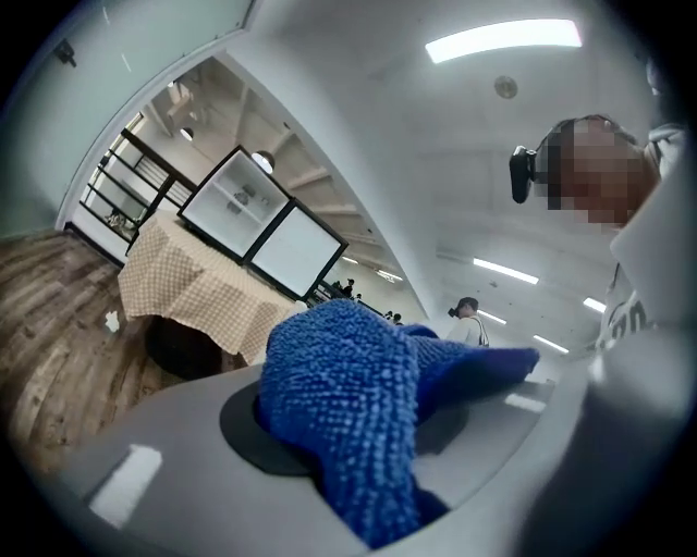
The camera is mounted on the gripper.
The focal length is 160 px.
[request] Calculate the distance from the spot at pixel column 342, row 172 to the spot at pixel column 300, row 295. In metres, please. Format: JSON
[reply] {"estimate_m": 1.70}
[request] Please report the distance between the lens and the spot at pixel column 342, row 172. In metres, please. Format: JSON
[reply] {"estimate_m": 1.84}
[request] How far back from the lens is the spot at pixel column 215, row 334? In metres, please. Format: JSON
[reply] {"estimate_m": 0.50}
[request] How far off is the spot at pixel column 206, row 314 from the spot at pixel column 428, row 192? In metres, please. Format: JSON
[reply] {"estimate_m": 3.81}
